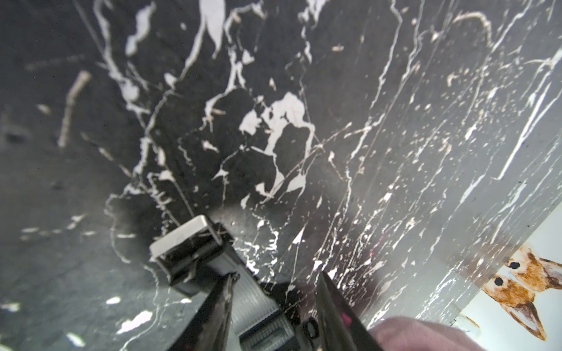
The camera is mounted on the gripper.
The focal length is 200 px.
Determine the left-right offset of the strap at [249, 307] from the fingertips. I need it in inches.

left 0.6 in

